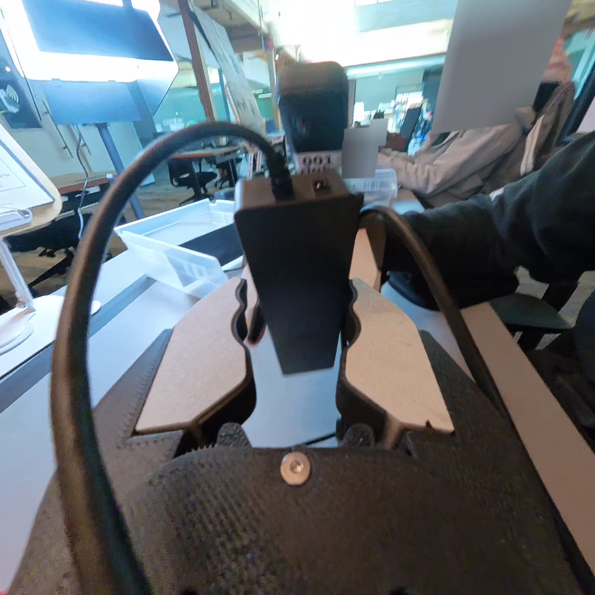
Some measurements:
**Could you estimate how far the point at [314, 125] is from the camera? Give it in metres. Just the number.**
0.167

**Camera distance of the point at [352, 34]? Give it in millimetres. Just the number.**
4938

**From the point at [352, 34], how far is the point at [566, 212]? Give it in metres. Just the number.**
6.960

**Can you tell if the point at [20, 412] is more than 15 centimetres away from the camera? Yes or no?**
yes

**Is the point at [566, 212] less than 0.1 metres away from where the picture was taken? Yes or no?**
no

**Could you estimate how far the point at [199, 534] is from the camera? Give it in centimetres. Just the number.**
4.1

